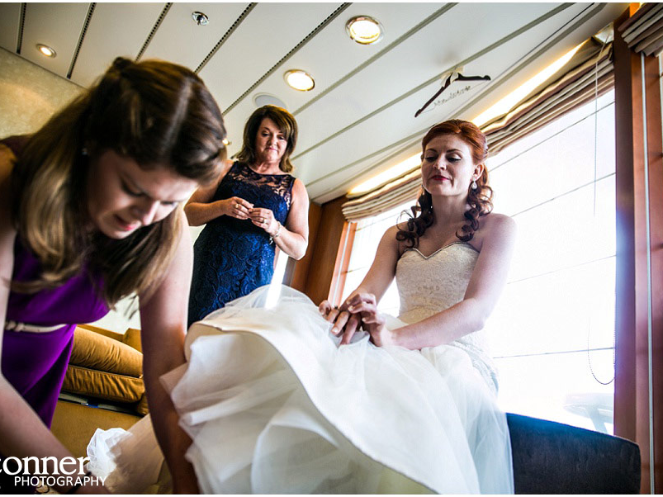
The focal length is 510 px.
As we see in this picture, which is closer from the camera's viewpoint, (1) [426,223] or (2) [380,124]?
(1) [426,223]

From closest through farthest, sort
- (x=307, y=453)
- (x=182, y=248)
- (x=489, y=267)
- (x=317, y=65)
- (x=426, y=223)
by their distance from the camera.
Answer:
1. (x=307, y=453)
2. (x=182, y=248)
3. (x=489, y=267)
4. (x=426, y=223)
5. (x=317, y=65)

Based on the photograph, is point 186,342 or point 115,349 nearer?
point 186,342

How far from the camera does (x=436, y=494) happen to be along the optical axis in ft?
2.30

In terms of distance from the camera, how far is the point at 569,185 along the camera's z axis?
2.81 metres

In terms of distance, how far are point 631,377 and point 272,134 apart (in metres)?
1.76

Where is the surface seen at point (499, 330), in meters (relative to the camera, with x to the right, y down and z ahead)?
(0.96, 0.47, 2.91)

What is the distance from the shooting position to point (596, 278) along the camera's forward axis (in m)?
2.44

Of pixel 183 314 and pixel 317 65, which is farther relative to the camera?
pixel 317 65

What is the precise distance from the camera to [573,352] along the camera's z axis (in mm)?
2446

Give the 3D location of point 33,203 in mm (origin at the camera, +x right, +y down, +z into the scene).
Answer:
(-383, -58, 652)

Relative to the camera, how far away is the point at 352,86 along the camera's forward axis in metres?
3.54

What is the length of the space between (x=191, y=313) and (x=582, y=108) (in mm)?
2409

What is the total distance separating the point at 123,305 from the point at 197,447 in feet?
10.1

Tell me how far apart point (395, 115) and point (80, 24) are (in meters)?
2.32

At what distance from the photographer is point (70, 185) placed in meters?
0.70

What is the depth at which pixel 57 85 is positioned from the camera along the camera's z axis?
14.0ft

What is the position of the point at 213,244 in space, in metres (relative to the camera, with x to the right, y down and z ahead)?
(-0.44, -0.01, 1.91)

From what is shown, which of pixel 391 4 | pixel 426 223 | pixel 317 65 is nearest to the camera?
pixel 426 223

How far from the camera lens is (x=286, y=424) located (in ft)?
2.19

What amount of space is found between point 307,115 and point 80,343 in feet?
7.53

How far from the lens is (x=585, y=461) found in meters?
0.98

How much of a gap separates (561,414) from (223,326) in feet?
7.28
